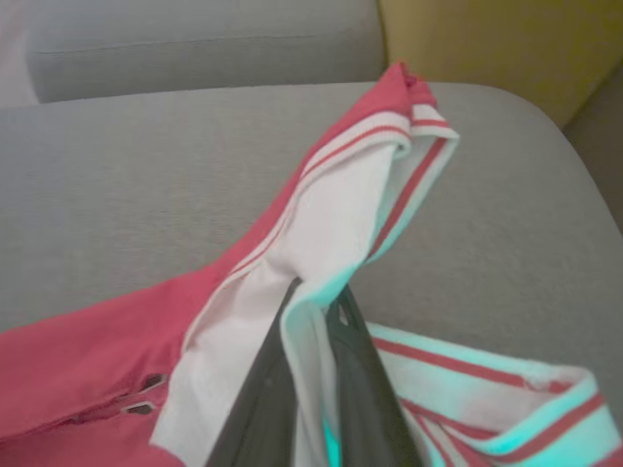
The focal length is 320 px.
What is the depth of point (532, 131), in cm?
31.7
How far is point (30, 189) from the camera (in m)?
0.272
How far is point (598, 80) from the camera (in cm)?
43.5
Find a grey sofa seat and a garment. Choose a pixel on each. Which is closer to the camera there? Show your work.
Grey sofa seat: at (112, 47), depth ~ 44.8 cm
Garment: at (100, 386), depth ~ 18.3 cm
Compare the depths: 18.3 < 44.8
Closer to the camera: garment
